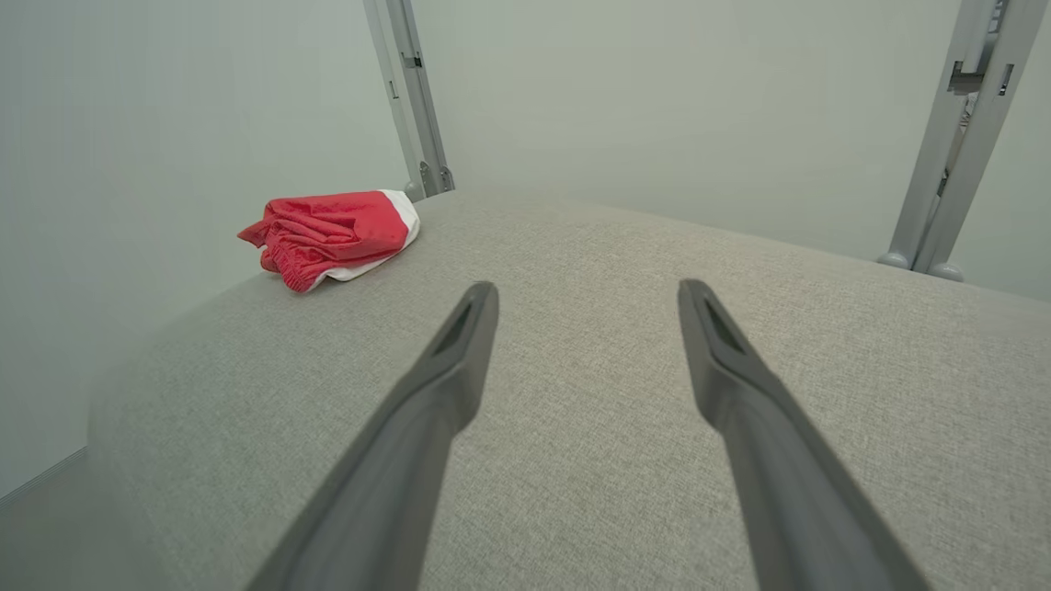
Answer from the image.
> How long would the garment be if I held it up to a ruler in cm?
15.6 centimetres
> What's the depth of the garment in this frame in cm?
44.5 centimetres
